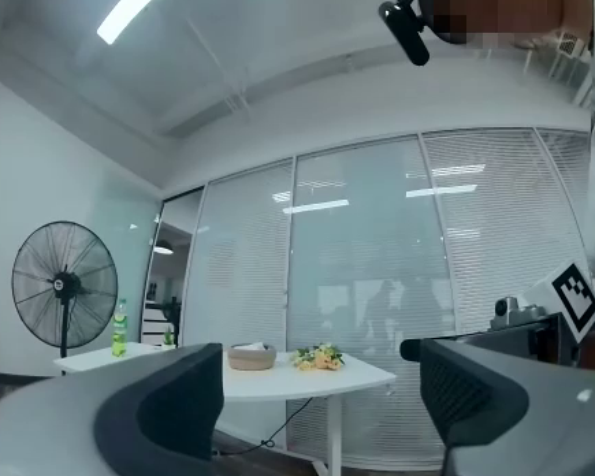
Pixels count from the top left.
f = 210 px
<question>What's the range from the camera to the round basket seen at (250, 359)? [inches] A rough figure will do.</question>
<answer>30 in</answer>
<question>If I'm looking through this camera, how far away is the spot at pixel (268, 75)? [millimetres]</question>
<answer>1971 mm</answer>
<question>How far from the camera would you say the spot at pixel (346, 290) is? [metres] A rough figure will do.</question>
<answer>1.27 m</answer>
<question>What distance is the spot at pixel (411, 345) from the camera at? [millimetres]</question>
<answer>197 mm</answer>
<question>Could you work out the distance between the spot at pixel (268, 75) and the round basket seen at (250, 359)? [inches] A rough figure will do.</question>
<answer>101 in</answer>
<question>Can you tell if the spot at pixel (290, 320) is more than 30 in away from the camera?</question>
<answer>Yes</answer>
